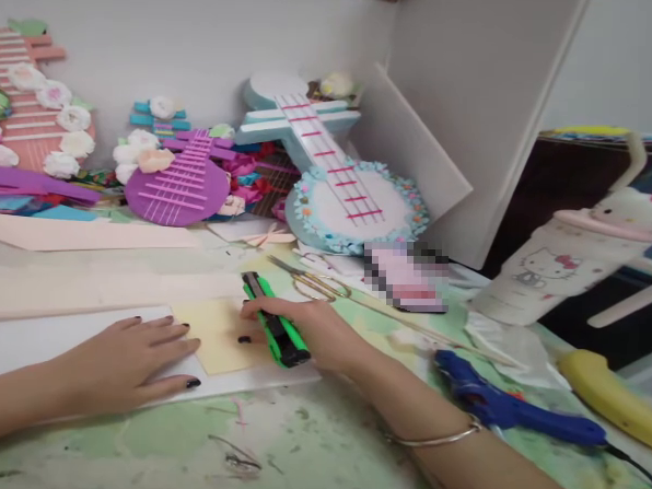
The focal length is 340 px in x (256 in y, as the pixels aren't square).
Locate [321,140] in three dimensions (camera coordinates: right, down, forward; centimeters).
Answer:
(-1.7, -26.1, 72.1)

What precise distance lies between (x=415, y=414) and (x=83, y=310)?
317mm

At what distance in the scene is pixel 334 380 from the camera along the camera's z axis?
1.160 ft

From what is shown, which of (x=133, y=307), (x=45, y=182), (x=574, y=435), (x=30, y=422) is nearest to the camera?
(x=30, y=422)

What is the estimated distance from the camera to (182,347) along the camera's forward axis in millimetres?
281

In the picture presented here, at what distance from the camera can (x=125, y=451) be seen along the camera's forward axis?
198 mm

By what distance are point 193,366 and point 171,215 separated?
410 mm

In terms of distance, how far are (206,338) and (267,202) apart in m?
0.519

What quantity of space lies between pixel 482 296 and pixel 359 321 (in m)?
0.233

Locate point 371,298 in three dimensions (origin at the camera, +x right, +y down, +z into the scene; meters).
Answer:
(0.060, 0.105, 0.554)

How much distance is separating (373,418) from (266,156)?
0.669 meters

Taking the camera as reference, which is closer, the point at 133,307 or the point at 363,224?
the point at 133,307

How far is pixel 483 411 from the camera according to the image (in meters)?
0.368

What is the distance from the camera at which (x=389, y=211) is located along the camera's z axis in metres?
0.718

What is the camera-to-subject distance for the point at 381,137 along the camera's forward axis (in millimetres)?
815

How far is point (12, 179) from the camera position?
50.9cm

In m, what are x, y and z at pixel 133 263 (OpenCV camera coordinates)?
(-0.256, 0.032, 0.423)

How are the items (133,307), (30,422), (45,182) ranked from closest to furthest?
(30,422)
(133,307)
(45,182)

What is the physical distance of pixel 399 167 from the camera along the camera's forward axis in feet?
2.585

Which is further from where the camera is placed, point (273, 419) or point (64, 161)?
point (64, 161)

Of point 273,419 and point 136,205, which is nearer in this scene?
point 273,419

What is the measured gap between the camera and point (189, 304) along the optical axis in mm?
379

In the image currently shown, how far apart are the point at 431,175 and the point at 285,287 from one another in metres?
0.394
